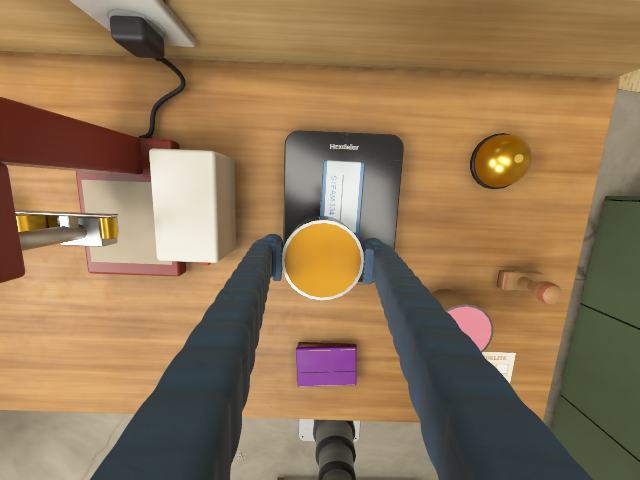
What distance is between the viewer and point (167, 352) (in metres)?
0.451

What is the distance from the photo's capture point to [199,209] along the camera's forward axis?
1.075 ft

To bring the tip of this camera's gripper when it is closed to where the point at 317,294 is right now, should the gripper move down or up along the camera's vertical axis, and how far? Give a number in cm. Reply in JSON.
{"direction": "down", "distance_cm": 3.9}

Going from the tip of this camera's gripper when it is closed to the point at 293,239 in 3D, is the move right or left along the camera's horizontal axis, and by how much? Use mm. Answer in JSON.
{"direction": "left", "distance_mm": 31}

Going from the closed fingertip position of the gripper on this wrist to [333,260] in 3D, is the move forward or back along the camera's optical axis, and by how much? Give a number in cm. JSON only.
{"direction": "back", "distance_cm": 2.1}

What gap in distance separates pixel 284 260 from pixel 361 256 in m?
0.082

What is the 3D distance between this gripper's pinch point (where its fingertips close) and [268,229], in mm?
143

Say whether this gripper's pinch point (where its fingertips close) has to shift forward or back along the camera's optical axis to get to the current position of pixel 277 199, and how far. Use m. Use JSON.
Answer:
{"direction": "forward", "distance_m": 0.102}

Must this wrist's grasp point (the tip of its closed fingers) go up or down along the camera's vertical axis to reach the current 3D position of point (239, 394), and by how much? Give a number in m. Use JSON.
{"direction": "down", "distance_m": 0.030}

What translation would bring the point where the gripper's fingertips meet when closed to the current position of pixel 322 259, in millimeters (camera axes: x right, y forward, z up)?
(0, -22, -1)

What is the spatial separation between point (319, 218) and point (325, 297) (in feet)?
0.287

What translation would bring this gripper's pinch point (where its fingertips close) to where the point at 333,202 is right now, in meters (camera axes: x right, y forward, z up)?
(0.017, 0.081, 0.074)

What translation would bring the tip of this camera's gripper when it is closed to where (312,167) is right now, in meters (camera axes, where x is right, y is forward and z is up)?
(-0.014, 0.077, 0.124)

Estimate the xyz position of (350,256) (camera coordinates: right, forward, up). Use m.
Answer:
(0.032, 0.280, -0.018)

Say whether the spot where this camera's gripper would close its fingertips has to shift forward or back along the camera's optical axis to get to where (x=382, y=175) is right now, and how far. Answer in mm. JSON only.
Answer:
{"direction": "forward", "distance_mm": 79}

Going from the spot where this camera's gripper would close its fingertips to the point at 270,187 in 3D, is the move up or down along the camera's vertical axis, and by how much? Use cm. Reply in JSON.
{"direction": "up", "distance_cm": 10.0}

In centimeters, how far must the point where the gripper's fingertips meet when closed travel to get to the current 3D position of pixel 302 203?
11.7

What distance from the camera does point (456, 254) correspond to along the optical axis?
0.421 meters

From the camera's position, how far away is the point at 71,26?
11.82 inches

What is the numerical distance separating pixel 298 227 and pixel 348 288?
0.281 feet
